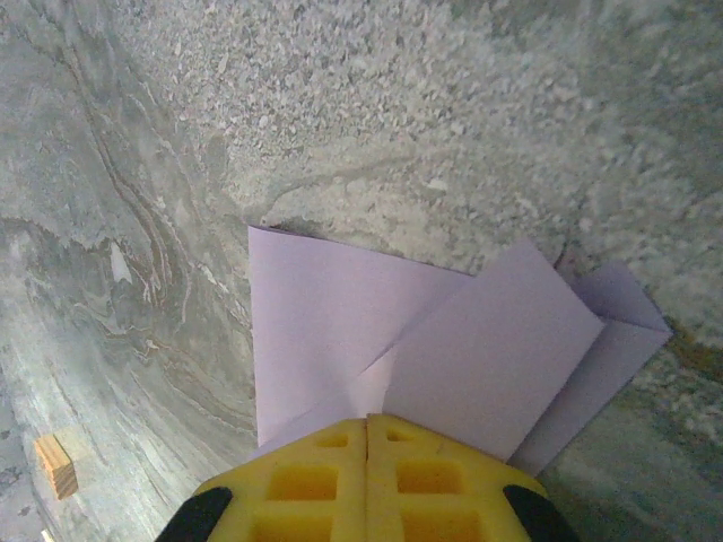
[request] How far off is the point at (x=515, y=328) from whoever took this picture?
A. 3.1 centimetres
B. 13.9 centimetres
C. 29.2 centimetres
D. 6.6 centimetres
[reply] D
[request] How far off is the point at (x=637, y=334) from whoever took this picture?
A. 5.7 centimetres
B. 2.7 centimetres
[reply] A
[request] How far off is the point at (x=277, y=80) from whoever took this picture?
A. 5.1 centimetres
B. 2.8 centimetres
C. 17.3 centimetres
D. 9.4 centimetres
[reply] D
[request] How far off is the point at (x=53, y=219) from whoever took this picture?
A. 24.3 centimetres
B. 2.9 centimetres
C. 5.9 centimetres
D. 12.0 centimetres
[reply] A
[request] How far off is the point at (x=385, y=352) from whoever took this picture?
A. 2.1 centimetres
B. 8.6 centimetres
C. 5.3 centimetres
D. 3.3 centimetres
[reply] B
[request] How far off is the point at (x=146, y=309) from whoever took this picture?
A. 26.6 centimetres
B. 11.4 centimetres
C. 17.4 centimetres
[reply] C
